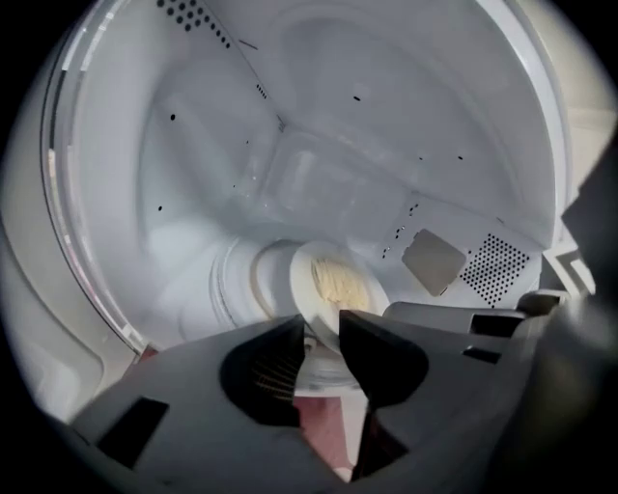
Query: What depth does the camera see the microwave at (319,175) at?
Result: 24.7 cm
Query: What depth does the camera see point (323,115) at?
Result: 14.7 cm
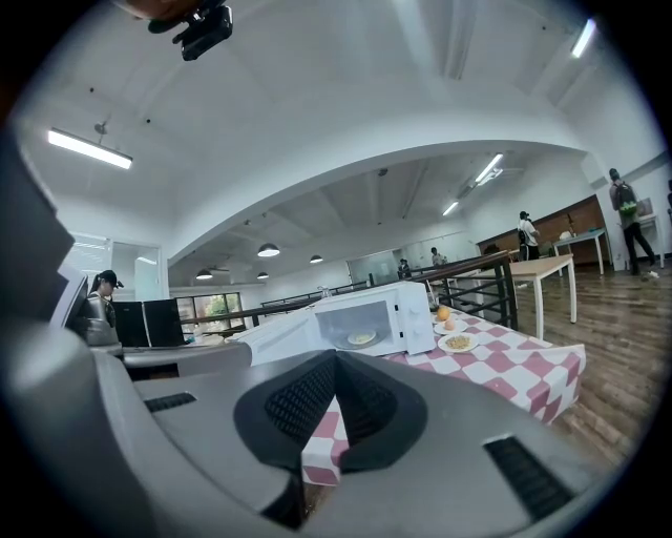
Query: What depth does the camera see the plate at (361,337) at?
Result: 60.2 cm
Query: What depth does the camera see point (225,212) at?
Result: 169.8 cm
